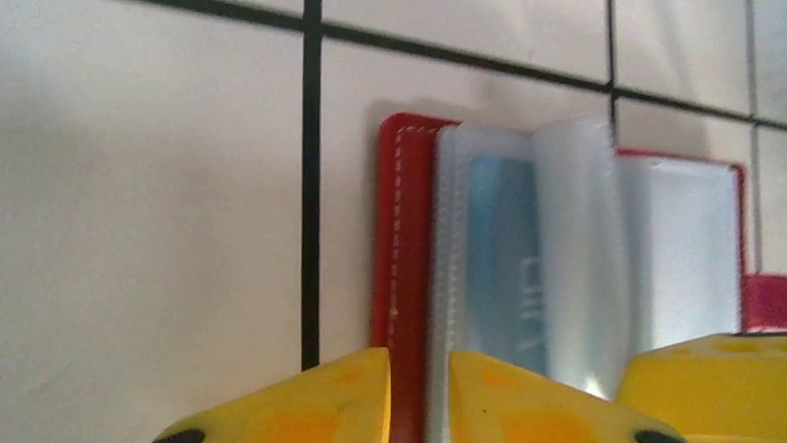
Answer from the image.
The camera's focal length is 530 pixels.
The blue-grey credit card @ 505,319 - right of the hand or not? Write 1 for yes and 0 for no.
1

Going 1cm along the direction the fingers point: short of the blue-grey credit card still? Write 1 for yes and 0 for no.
1

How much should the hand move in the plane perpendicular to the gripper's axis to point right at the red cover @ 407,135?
Left by 0.2cm; up by 3.2cm

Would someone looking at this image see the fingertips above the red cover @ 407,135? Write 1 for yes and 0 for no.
0

